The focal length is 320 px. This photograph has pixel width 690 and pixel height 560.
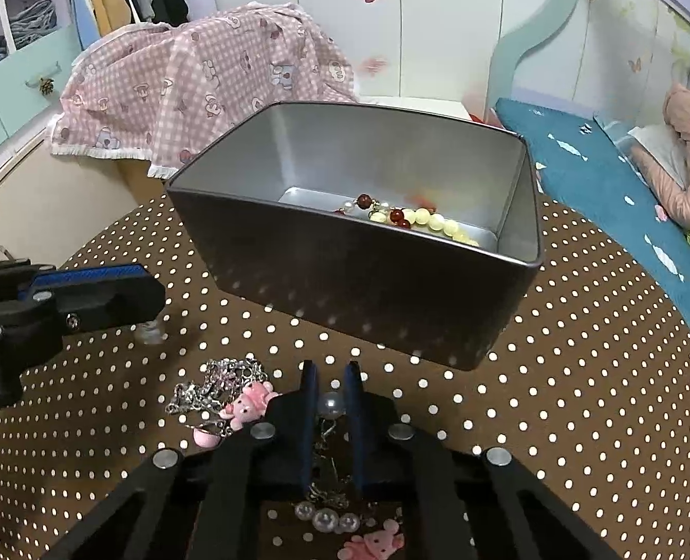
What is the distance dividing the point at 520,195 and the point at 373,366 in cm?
10.0

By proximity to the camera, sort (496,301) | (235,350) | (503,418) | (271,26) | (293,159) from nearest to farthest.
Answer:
(496,301), (503,418), (235,350), (293,159), (271,26)

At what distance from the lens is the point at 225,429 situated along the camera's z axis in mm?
114

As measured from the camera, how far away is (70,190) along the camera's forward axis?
61.0 centimetres

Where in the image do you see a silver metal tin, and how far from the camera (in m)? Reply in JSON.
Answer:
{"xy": [371, 287], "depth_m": 0.110}

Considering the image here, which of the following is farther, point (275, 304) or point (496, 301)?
point (275, 304)

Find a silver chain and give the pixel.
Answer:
(226, 379)

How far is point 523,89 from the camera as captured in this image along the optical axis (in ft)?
3.297

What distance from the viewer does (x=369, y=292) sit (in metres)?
0.113

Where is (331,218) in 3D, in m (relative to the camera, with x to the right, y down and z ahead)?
(-0.004, -0.018, 0.092)

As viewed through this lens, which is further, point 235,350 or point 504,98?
point 504,98

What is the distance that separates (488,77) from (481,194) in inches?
50.94

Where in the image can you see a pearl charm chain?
(332, 405)

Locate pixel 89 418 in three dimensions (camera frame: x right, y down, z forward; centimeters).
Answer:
(-13.5, 7.2, 11.5)

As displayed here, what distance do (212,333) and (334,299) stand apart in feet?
0.225

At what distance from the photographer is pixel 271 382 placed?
0.130 m

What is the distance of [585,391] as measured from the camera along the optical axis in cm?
11.2

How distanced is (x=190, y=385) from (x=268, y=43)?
959 mm

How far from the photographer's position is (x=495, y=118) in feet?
3.443

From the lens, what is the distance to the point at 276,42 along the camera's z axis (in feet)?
2.412
